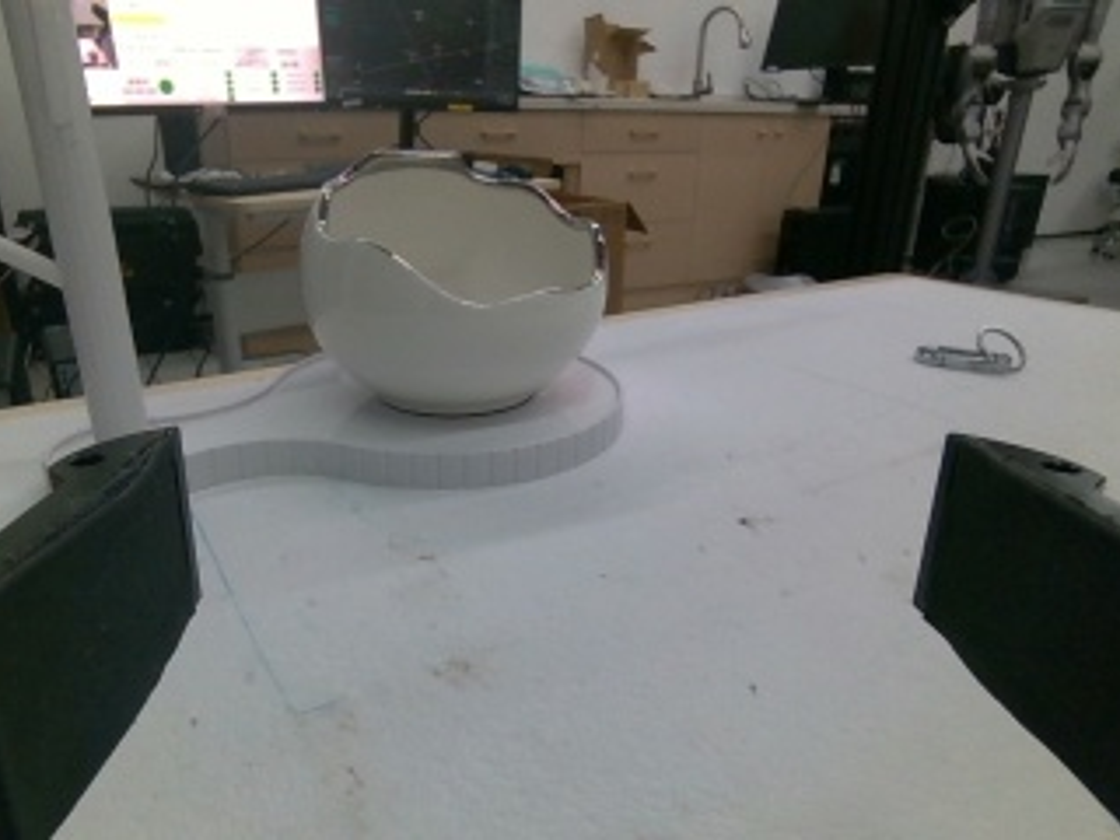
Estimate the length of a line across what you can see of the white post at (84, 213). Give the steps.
Physical size ≈ 2.0 cm
Endpoints: (50, 221), (111, 208)
Size in the image = √((111 - 50)² + (221 - 208)²) = 62 px
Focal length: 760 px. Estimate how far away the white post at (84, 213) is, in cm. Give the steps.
Depth = focal length × physical size / size in the image = 760 × 2.0 / 62 = 24.5 cm
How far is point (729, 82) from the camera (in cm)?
333.2
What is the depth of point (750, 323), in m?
0.541
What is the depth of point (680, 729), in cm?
18.1
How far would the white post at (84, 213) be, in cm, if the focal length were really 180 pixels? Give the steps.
Depth = focal length × physical size / size in the image = 180 × 2.0 / 62 = 5.8 cm
